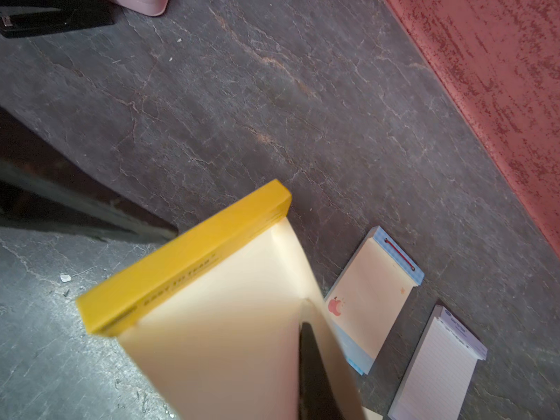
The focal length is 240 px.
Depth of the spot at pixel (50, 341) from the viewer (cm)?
22.6 cm

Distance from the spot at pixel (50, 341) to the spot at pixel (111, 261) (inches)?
3.0 in

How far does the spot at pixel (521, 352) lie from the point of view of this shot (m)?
0.352 m

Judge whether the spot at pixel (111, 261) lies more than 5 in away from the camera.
yes

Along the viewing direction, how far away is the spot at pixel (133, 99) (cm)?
27.9 cm

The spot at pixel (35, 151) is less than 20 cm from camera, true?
yes

